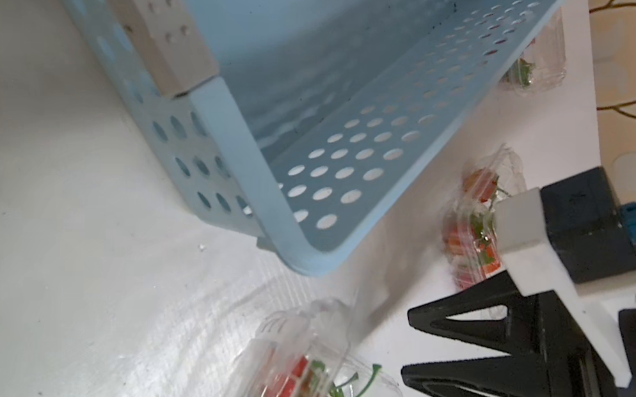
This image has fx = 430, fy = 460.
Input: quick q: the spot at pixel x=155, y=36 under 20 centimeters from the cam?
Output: yes
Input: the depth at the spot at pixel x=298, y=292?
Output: about 23.3 centimeters
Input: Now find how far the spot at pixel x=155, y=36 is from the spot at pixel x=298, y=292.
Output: about 15.9 centimeters
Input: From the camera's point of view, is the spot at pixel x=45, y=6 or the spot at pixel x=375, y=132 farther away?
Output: the spot at pixel x=375, y=132
